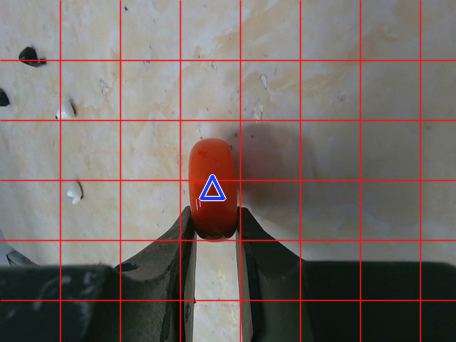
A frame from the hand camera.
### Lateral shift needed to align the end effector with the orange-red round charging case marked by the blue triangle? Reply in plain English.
Should be 0.3 cm left.

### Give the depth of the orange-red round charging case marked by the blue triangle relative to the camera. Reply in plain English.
11.6 cm.

